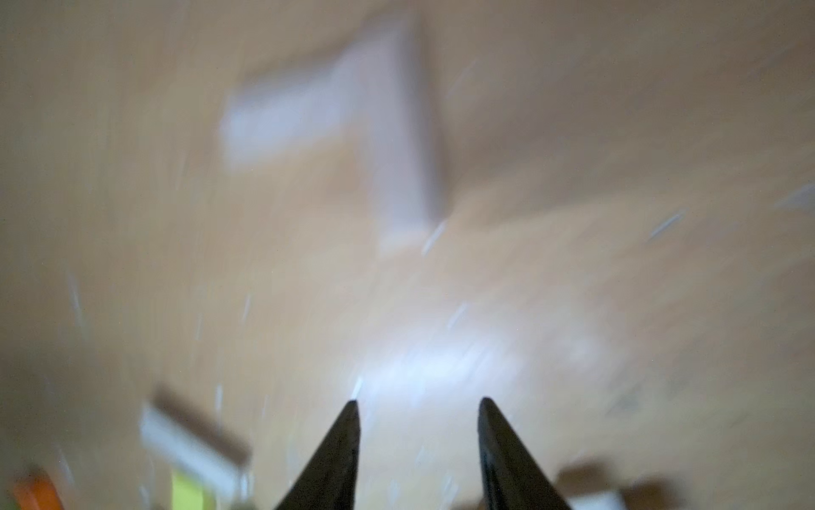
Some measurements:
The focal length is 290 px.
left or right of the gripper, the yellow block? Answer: Left
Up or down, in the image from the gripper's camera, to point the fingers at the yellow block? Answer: Down
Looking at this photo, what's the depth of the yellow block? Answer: 227 millimetres
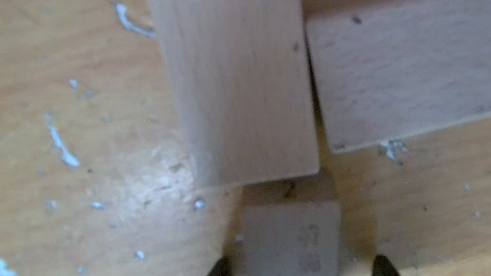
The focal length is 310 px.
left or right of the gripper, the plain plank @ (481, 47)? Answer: Right
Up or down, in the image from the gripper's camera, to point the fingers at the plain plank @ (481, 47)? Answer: Up
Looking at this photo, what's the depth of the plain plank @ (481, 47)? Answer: 63 millimetres
